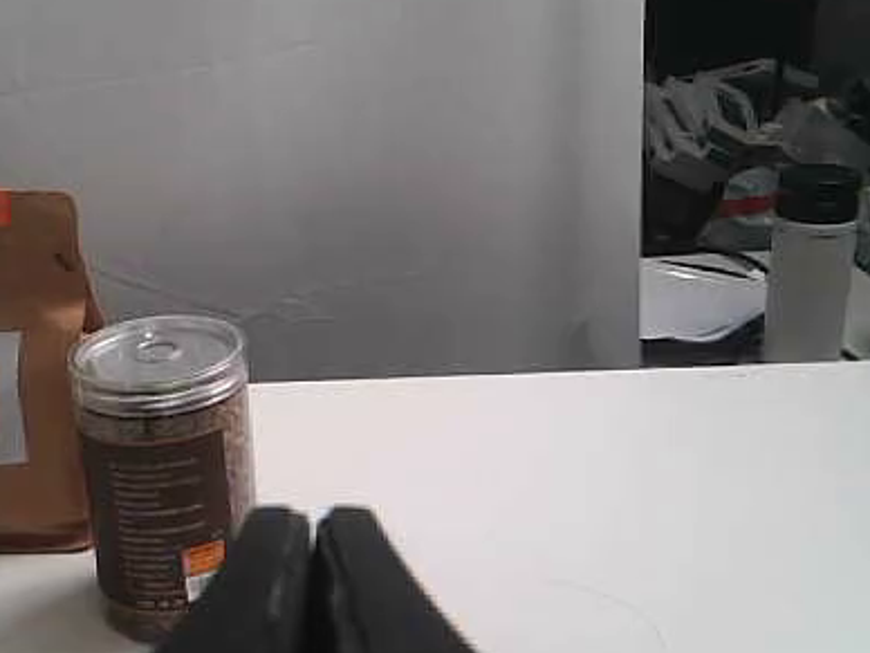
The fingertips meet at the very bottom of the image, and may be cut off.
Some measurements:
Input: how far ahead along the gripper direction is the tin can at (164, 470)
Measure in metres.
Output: 0.303 metres
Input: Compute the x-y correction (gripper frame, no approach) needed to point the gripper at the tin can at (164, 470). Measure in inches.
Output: 2.0 inches to the left, 5.3 inches down
